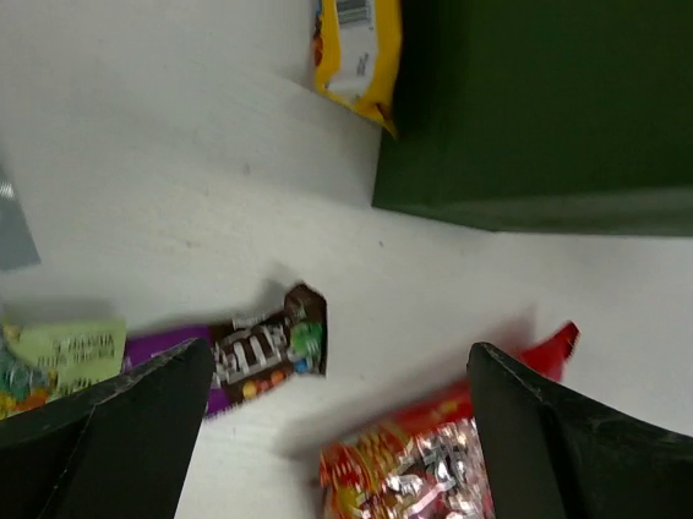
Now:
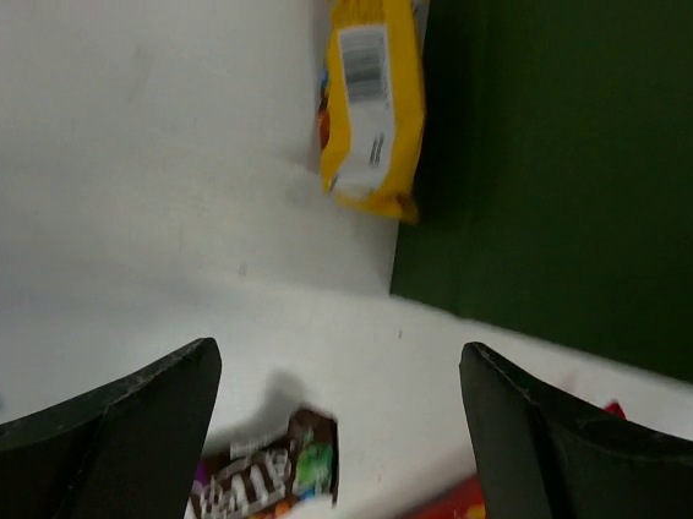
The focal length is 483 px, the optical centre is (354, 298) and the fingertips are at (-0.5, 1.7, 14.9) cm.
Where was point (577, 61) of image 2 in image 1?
out of view
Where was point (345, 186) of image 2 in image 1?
[336, 90]
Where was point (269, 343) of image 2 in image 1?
[268, 235]
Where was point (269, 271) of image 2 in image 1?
[270, 173]
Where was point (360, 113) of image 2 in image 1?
[348, 38]
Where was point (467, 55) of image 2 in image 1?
out of view
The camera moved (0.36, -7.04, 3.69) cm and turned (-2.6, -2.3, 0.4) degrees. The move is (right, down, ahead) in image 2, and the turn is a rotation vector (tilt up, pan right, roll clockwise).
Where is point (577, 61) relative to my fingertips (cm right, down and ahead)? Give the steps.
In image 1: out of view, so can't triangulate
Estimated depth: about 16.8 cm
Right of the camera: about 7.9 cm
Down from the camera: about -8.4 cm
Offset = (right, down, depth) - fingertips = (7.9, -8.4, 16.8) - (-0.5, 1.7, 14.9) = (8.4, -10.1, 1.9) cm
Between the fingers? no
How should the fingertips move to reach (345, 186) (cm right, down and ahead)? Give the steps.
In image 1: (336, 90)
Lens distortion: small
With the camera's turn undone = (336, 90) rotated by (2.6, 2.3, -0.4) degrees = (354, 64)
Shift in y = 64 - 186 = -122 px
Pixels from centre = 64 - 298 = -234 px
Depth = (focal length * move down - pixels from centre * move ahead) / shift = (483 * (-7.04) - (-234) * 3.69) / (-122) = (-3400.32 - (-863.46)) / (-122) = -2536.86 / (-122) = 20.8 cm
Right of the camera = (x - centre x) * depth / focal length = (345 - 354) * 20.8 / 483 = -0.4 cm
Down from the camera = (y - centre y) * depth / focal length = (186 - 298) * 20.8 / 483 = -4.8 cm
Offset = (right, down, depth) - fingertips = (-0.4, -4.8, 20.8) - (-0.5, 1.7, 14.9) = (0.1, -6.5, 5.9) cm
Between the fingers? no
